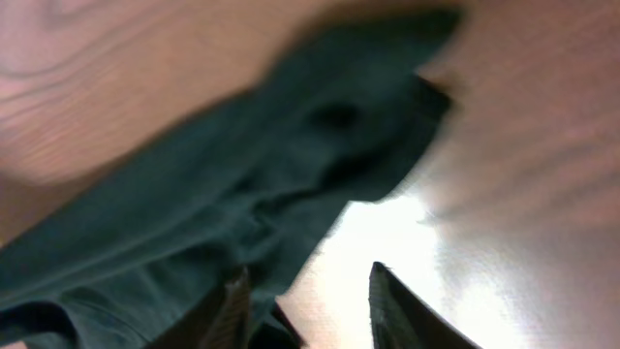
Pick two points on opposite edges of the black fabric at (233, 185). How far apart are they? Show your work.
Actual size ≈ 14.7 cm
Opposite edges: (189, 120), (294, 276)
Size in the image = √((294 - 189)² + (276 - 120)²) = 188 px
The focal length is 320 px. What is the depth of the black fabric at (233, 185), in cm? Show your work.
Distance from the camera = focal length × actual size / size in the image = 320 × 14.7 / 188 = 25.0 cm
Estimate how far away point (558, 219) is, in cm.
16.9
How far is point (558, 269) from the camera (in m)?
0.179
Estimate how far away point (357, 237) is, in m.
0.220
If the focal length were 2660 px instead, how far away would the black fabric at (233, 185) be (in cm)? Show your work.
Distance from the camera = focal length × actual size / size in the image = 2660 × 14.7 / 188 = 208.0 cm
